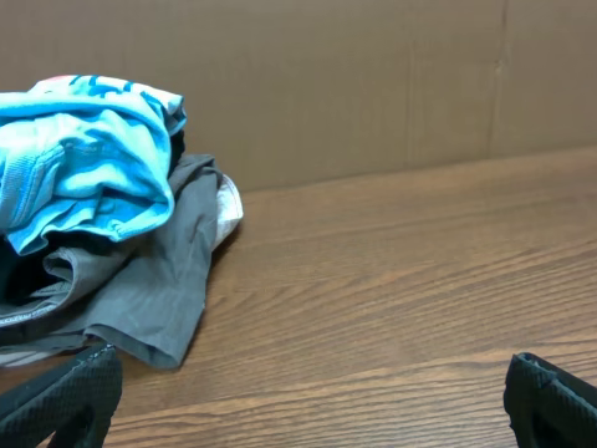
(1) 13cm — is the light blue T-shirt at (54, 157) closer than that to the camera?
Solution: nope
(2) Verify: the grey garment at (159, 293) has smaller depth from the camera than the brown cardboard wall at (416, 75).
Solution: yep
(3) Find the real distance, not the image one, between the grey garment at (159, 293) and the brown cardboard wall at (416, 75). Use a full sentence.
Solution: The distance separating the grey garment at (159, 293) and the brown cardboard wall at (416, 75) is roughly 46.3cm.
